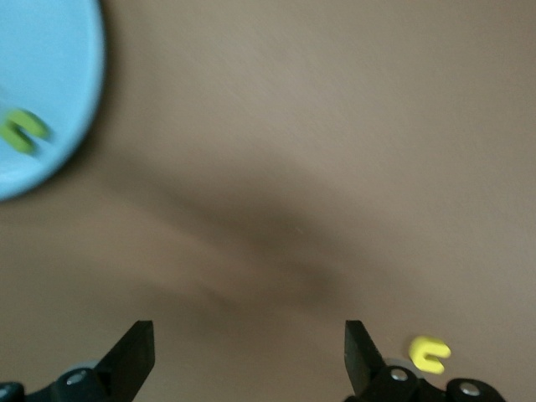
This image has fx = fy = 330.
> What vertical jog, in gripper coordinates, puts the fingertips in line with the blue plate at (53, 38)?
16.1 cm up.
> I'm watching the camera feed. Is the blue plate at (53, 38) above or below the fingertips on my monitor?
Above.
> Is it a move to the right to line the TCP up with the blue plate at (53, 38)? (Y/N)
N.
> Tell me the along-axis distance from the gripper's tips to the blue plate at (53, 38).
~4.7 cm.
